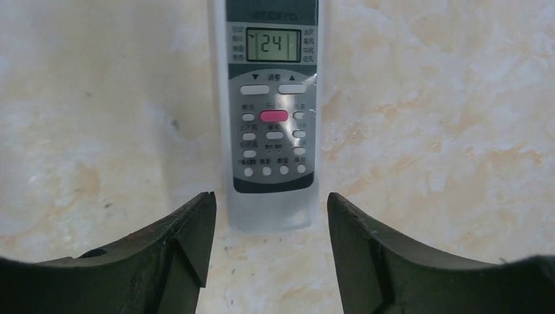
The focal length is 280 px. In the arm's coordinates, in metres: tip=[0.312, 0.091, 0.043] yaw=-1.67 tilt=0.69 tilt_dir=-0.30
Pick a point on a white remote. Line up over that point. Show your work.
White remote: pixel (268, 37)
Where the gripper would land: (268, 193)
Offset right in the picture ≈ 0.000 m
Offset up in the picture ≈ 0.080 m
Picture right, in the arm's axes = (cos(yaw), sin(yaw)) = (cos(-1.67), sin(-1.67)) = (-0.099, -0.995)
Picture up, in the arm's axes = (-sin(yaw), cos(yaw)) = (0.995, -0.099)
Move = offset right · picture right + offset up · picture up = 0.000 · (-0.099, -0.995) + 0.080 · (0.995, -0.099) = (0.080, -0.008) m
New position = tip + move = (0.312, 0.091) + (0.080, -0.008) = (0.392, 0.083) m
Length of the move = √(0.080² + (-0.008)²) = 0.080 m
Already lined up (within 0.02 m)? 0.080 ≥ 0.02, so no
